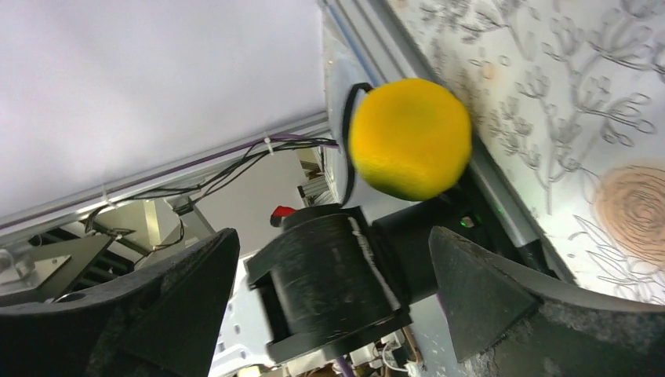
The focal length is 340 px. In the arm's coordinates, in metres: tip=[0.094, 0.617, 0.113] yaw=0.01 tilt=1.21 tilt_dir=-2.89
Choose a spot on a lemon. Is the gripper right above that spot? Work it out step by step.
Lemon: pixel (409, 133)
Going straight down, the gripper lands at: (536, 158)
Gap right in the picture ≈ -0.043 m
Gap up in the picture ≈ -0.011 m (measured parallel to the ground, though from here the point appears above the landing spot)
Picture right, in the arm's axes = (cos(yaw), sin(yaw)) = (cos(0.01), sin(0.01)) = (1.000, 0.010)
Picture up, in the arm's axes = (-sin(yaw), cos(yaw)) = (-0.010, 1.000)
Move = gap right × picture right + gap up × picture up = -0.043 × (1.000, 0.010) + (-0.011) × (-0.010, 1.000) = (-0.043, -0.011) m
Target = tip + move = (0.094, 0.617) + (-0.043, -0.011) = (0.051, 0.606) m
Distance to move = √((-0.043)² + (-0.011)²) = 0.044 m
Lined up (within 0.02 m)? 0.044 ≥ 0.02, so no
